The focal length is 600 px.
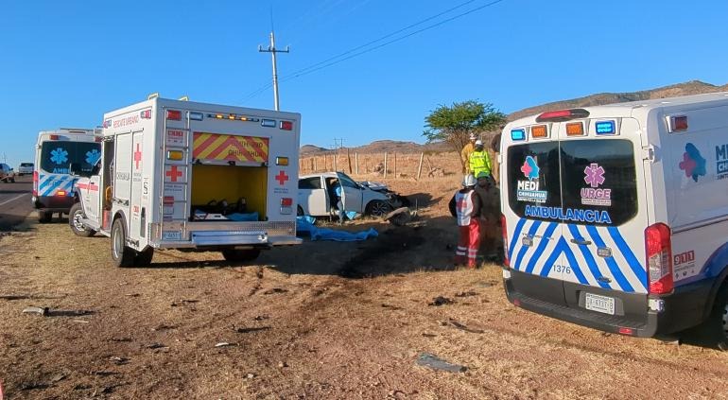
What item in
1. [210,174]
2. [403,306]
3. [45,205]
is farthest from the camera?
[45,205]

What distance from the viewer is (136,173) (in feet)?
31.0

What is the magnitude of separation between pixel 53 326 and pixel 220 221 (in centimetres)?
331

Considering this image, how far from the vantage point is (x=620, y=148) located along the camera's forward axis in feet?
16.9

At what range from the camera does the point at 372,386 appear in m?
4.85

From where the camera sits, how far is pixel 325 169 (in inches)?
1879

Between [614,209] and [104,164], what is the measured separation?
381 inches

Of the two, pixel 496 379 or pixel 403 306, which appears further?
pixel 403 306

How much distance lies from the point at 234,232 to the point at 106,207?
3.70 metres

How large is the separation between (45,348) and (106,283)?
135 inches

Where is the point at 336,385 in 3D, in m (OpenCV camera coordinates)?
(-0.22, 1.49, 4.86)

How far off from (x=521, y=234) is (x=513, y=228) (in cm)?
16

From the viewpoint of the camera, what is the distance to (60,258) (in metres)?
11.2

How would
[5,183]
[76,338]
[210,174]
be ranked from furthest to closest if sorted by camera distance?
[5,183]
[210,174]
[76,338]

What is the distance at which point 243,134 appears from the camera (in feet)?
31.0

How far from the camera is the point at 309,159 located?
185ft

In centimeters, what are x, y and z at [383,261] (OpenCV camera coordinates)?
(36, 115, 1134)

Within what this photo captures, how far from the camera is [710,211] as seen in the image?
532cm

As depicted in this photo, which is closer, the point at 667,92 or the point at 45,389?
the point at 45,389

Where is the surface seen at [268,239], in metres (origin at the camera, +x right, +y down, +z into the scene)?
(-1.52, 0.63, 9.62)

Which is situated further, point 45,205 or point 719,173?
point 45,205

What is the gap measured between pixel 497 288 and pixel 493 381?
3547mm

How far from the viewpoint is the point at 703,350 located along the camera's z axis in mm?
5637
